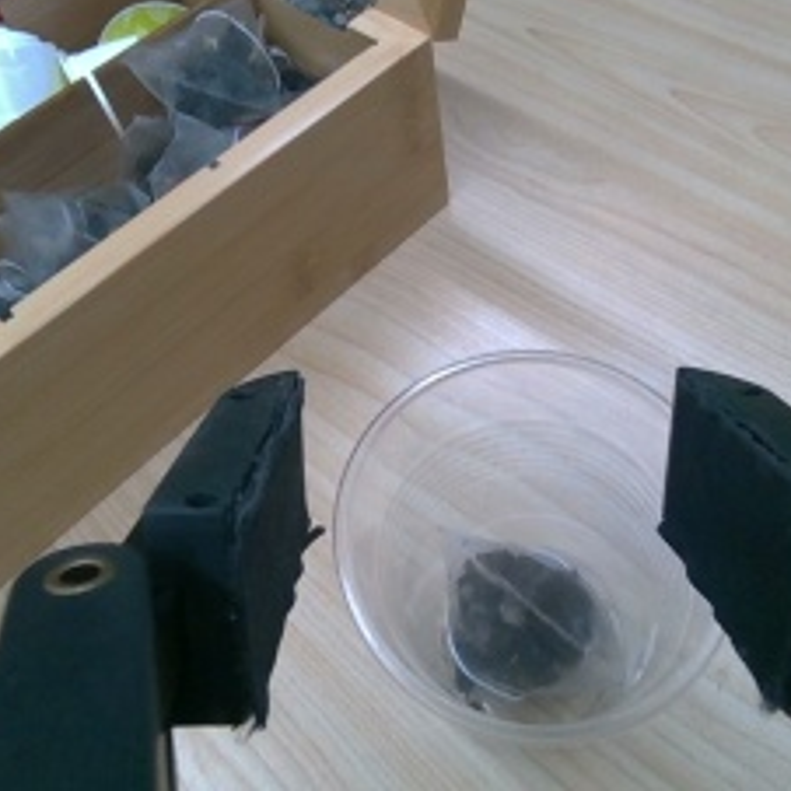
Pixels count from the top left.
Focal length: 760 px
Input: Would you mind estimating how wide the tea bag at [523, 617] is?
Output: 4.5 centimeters
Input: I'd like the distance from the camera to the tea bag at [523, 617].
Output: 20.4 centimeters
